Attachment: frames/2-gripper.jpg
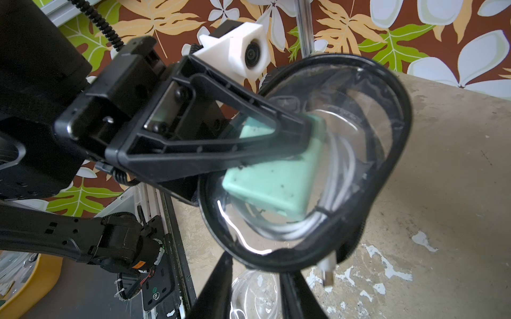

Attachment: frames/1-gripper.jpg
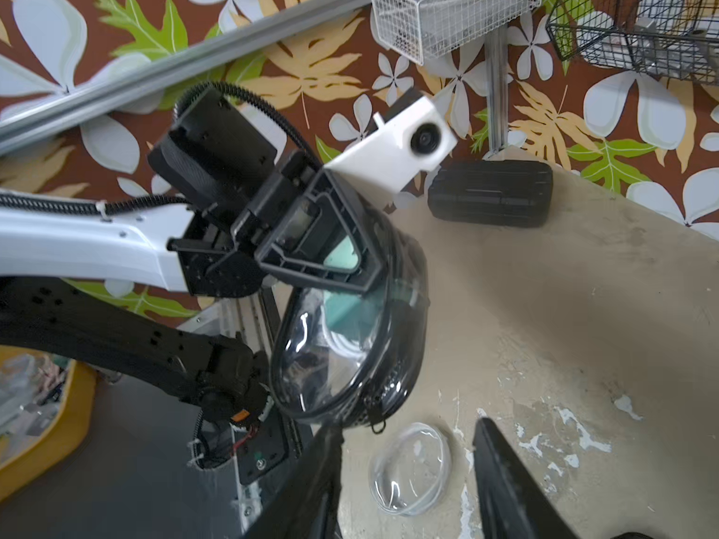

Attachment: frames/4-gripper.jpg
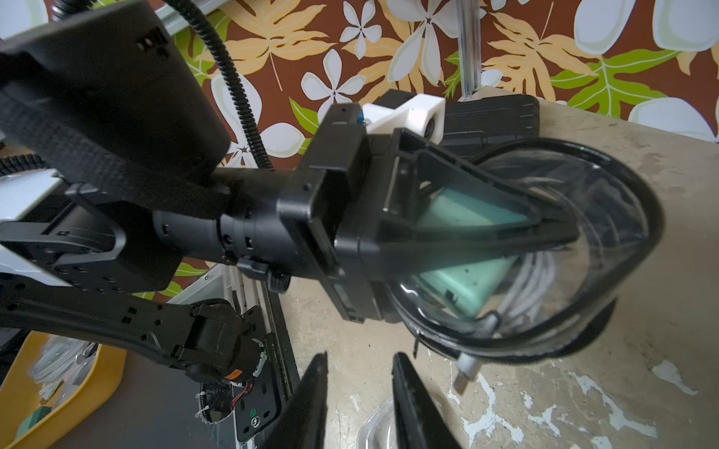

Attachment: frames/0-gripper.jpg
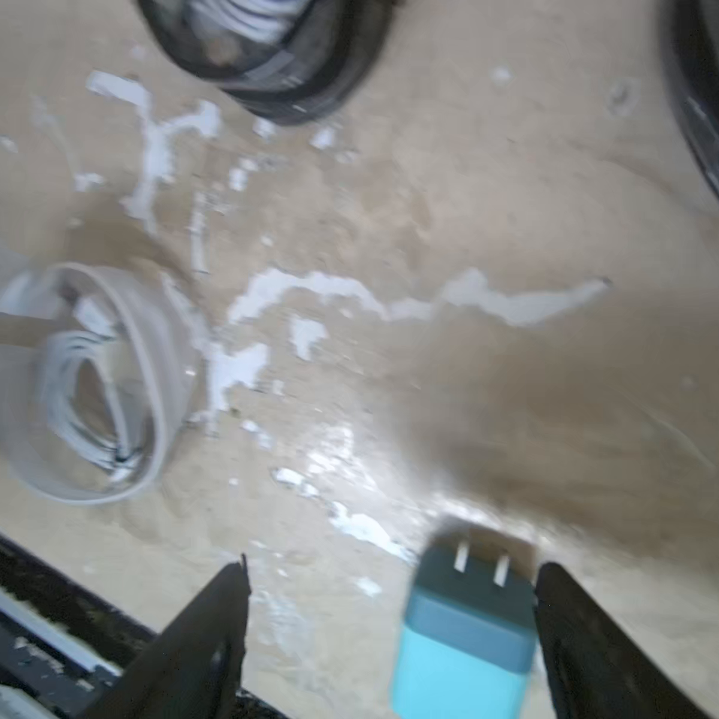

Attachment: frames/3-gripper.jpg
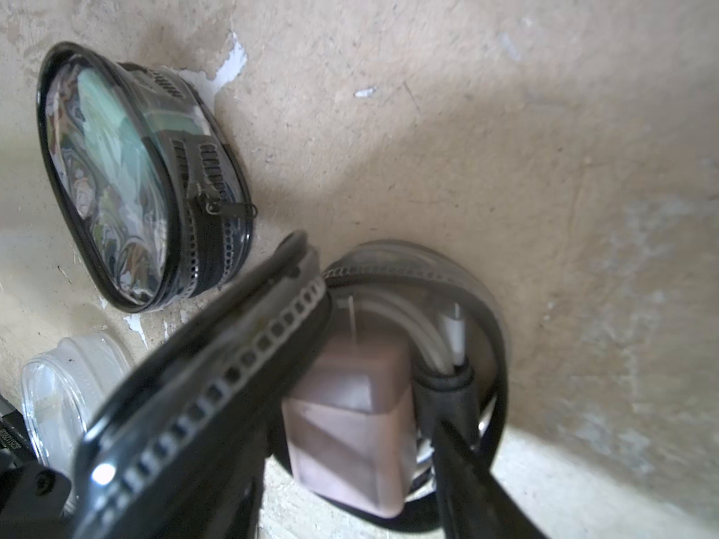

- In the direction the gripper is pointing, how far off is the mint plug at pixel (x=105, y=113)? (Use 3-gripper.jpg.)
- 0.065 meters
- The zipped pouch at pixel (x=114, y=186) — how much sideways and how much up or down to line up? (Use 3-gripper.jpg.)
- left by 0.099 meters / up by 0.060 meters
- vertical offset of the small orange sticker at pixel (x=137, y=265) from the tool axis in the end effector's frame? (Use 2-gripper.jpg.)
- down by 0.276 meters
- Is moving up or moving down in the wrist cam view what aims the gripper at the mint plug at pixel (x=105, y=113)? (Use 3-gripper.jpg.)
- up
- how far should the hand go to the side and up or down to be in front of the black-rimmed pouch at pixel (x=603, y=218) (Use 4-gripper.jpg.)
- right by 0.094 meters / up by 0.046 meters
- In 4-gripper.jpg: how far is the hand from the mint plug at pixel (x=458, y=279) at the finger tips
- 0.049 meters
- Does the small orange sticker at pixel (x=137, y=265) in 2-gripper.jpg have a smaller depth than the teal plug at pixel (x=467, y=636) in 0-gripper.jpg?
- no
